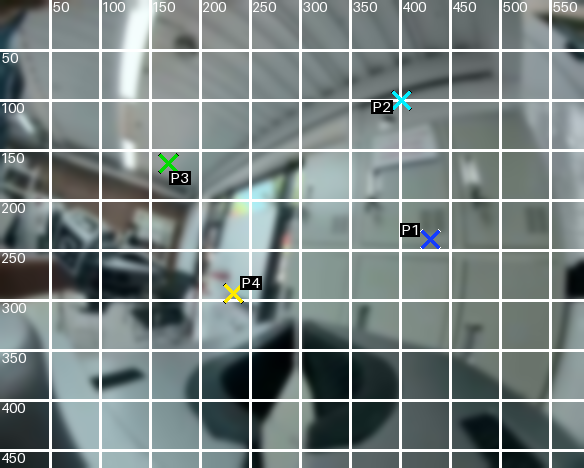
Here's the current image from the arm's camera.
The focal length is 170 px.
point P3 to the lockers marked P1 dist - 15 ft
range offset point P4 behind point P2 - 5 ft
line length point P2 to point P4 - 10 ft
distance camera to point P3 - 11 ft
